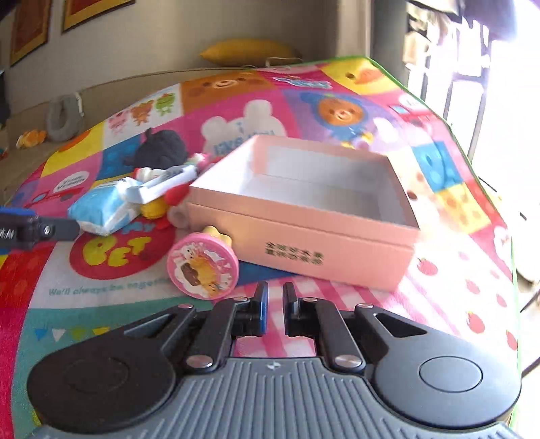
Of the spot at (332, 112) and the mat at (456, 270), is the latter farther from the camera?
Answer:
No
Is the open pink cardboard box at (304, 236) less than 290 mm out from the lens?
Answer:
Yes
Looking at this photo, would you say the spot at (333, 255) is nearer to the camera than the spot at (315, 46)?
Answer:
Yes
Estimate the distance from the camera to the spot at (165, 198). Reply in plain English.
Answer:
Around 246 mm.
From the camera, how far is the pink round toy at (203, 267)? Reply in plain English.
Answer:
I'd say 175 mm.
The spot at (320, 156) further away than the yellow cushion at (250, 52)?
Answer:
No
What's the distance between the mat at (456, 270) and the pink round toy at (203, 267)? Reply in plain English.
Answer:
Somewhere around 275 mm.
